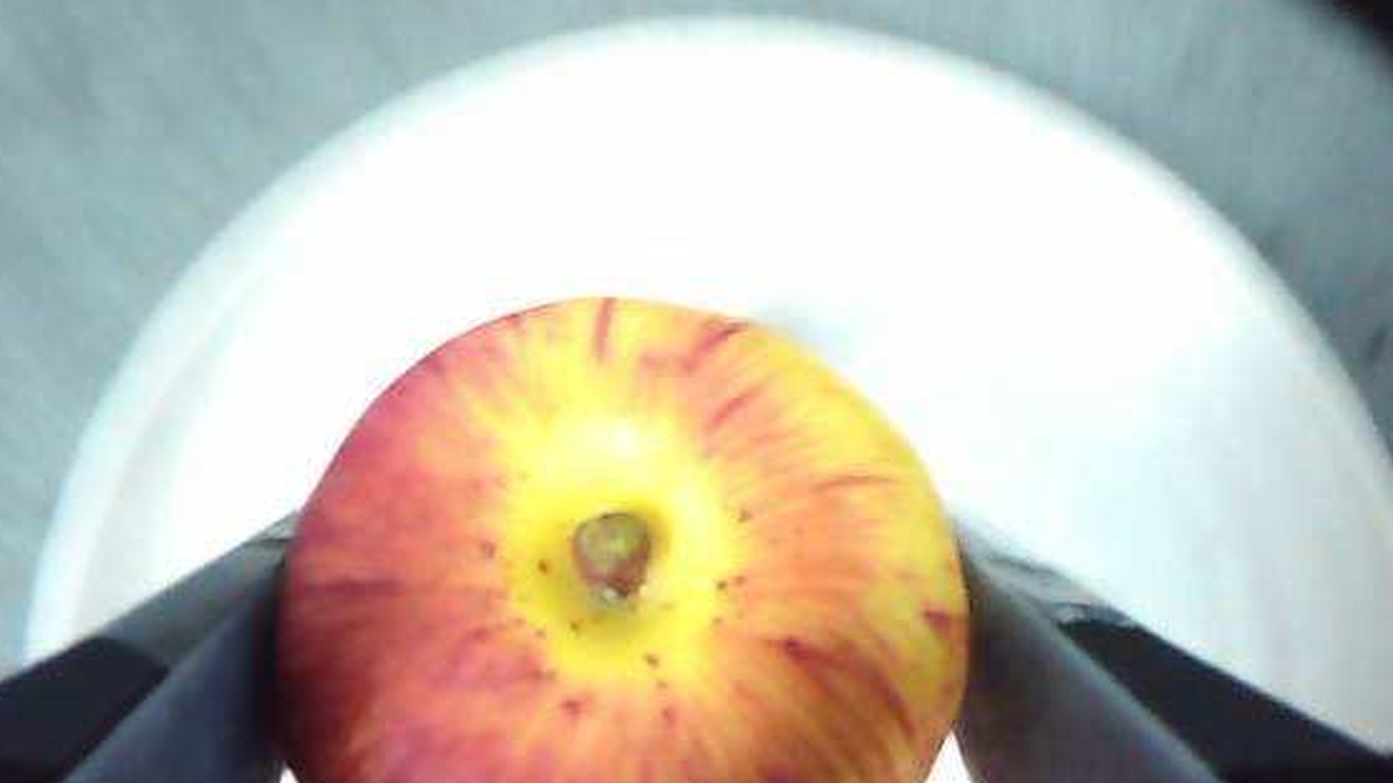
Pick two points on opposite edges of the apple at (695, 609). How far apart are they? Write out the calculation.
Actual size ≈ 6.1 cm
Endpoints: (280, 609), (966, 609)
Size in the image = 966 − 280 = 686 px
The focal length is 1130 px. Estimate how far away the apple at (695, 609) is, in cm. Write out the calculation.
Distance from the camera = focal length × actual size / size in the image = 1130 × 6.1 / 686 = 10.0 cm
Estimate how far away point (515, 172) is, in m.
0.203
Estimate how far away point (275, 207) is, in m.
0.204
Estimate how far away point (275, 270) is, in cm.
18.8
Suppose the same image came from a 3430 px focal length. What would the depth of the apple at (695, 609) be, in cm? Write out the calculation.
Distance from the camera = focal length × actual size / size in the image = 3430 × 6.1 / 686 = 30.5 cm
